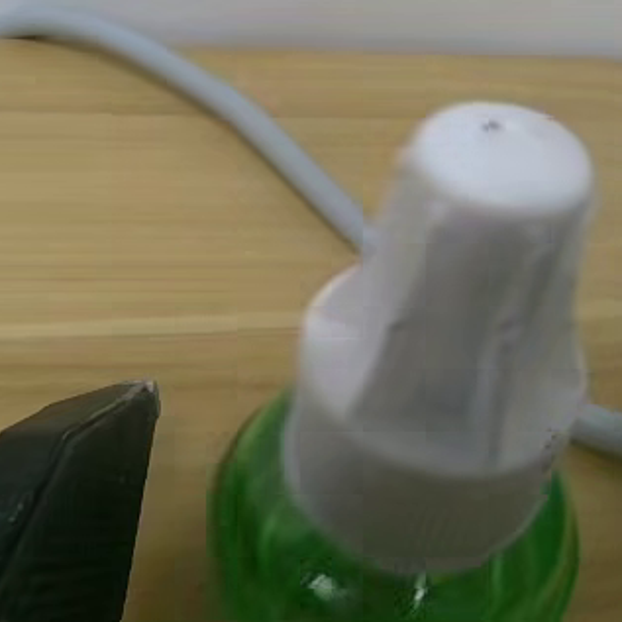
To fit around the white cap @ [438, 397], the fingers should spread 1 inch.
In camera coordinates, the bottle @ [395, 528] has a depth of 3 inches.
